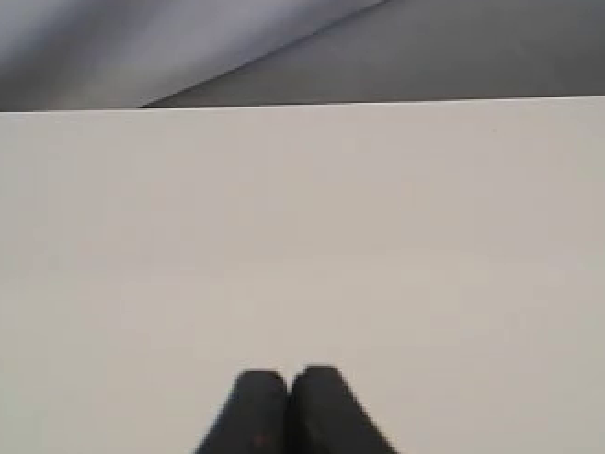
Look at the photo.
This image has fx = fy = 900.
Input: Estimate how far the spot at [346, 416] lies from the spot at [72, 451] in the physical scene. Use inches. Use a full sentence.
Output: In the real scene, the spot at [72, 451] and the spot at [346, 416] are separated by 12.0 in, point to point.
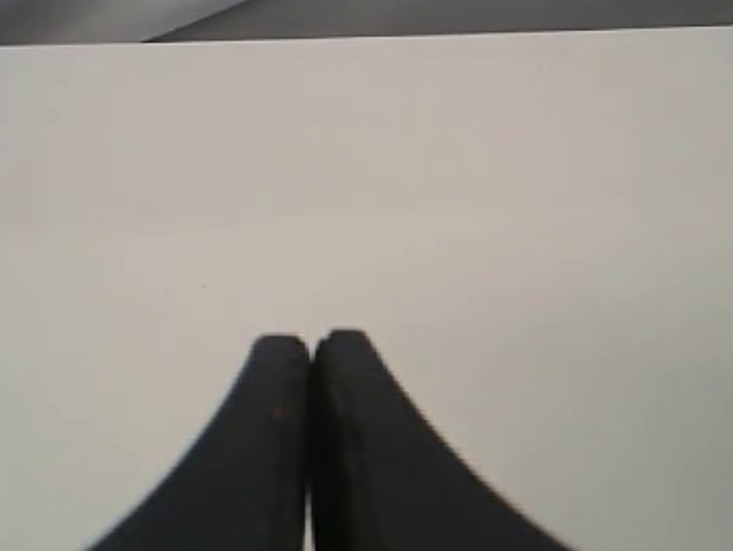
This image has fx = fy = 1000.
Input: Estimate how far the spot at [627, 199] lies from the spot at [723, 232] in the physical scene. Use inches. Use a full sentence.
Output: In the real scene, the spot at [723, 232] and the spot at [627, 199] are separated by 1.9 in, point to point.
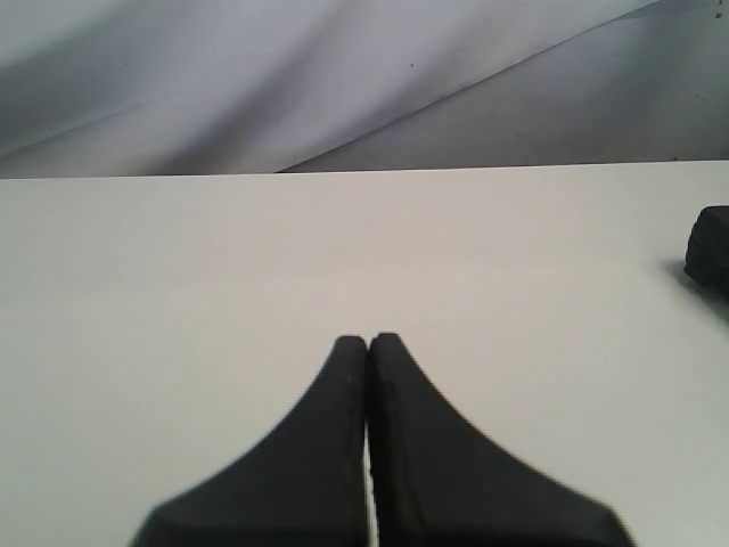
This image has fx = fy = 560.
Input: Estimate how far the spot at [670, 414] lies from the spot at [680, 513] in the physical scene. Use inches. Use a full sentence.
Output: In the real scene, the spot at [680, 513] and the spot at [670, 414] are separated by 2.9 in, point to point.
